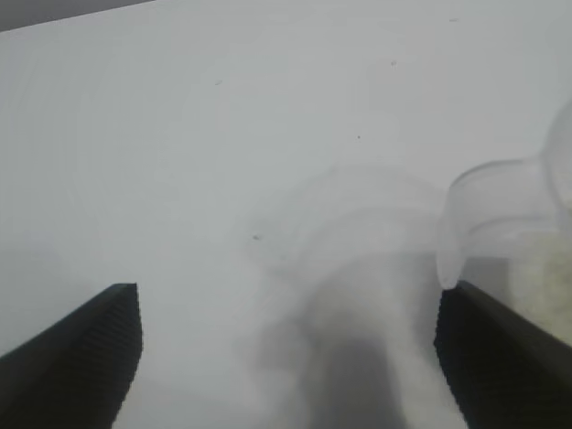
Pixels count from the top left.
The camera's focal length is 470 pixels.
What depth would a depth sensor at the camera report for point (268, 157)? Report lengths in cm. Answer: It's roughly 23.2 cm from the lens.
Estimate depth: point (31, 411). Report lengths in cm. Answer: Roughly 7.6 cm from the viewpoint.
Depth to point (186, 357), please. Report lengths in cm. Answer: 17.4 cm, roughly.
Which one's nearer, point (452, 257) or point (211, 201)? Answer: The nearer one is point (452, 257).
